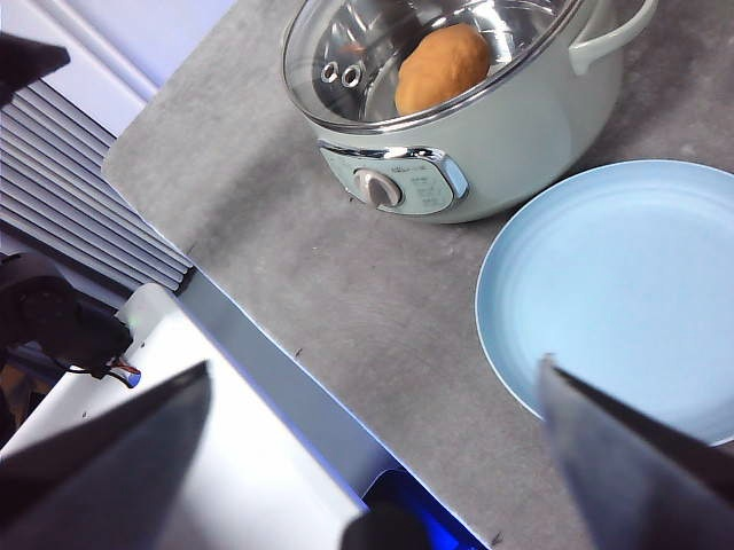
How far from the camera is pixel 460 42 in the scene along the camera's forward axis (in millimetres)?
389

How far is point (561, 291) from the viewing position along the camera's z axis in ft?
1.21

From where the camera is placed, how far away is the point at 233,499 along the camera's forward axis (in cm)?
41.7

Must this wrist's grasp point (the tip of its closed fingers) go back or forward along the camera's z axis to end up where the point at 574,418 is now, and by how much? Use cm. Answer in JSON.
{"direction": "back", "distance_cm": 2.1}

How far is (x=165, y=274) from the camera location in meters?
1.68

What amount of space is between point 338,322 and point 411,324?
0.229ft

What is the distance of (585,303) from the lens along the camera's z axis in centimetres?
35.8

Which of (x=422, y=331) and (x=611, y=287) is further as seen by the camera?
(x=422, y=331)

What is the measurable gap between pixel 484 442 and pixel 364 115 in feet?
0.99

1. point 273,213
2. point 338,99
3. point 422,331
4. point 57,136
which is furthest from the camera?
point 57,136

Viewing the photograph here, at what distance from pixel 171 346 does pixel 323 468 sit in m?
0.23

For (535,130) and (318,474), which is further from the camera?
(318,474)

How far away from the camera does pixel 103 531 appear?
8.7cm

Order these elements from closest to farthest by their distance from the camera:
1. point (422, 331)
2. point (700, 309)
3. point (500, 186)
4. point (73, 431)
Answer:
point (73, 431) → point (700, 309) → point (500, 186) → point (422, 331)

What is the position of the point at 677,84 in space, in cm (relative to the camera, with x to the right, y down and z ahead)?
(23.6, -14.9, 40.7)

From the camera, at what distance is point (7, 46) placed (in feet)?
1.09

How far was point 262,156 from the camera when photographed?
61.0cm

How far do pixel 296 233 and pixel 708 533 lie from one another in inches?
18.70

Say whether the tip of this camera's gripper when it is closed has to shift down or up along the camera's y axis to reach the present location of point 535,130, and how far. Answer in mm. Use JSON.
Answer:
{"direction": "up", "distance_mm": 121}

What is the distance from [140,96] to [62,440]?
152.1cm

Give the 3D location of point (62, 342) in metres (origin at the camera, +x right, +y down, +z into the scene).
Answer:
(-0.296, 0.065, 0.491)

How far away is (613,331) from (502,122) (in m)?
0.15

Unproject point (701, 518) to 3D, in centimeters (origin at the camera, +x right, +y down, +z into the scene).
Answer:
(4.9, 3.7, 7.8)

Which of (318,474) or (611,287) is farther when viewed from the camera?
(318,474)

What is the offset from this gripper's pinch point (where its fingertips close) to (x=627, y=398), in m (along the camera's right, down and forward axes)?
(0.155, 0.051, 0.186)

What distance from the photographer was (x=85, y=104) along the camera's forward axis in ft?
4.47

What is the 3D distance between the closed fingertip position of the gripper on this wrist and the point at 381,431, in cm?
27.2
